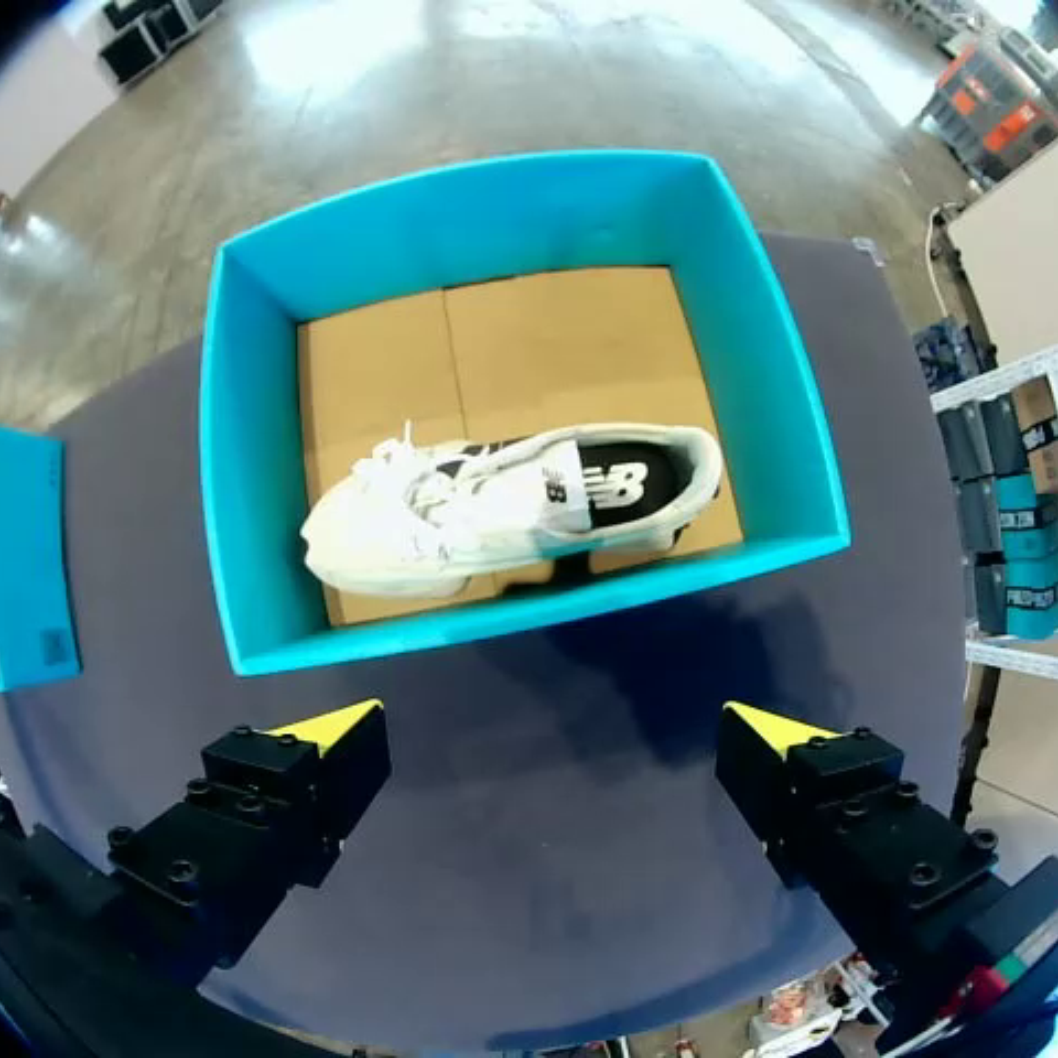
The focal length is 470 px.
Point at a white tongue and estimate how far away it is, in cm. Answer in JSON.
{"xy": [532, 494], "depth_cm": 26.1}
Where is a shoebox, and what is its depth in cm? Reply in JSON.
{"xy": [483, 241], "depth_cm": 31.2}
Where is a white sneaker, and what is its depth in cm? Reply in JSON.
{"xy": [424, 519], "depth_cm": 27.6}
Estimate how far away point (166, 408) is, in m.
0.347
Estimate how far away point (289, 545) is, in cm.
30.9
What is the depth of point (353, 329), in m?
0.355
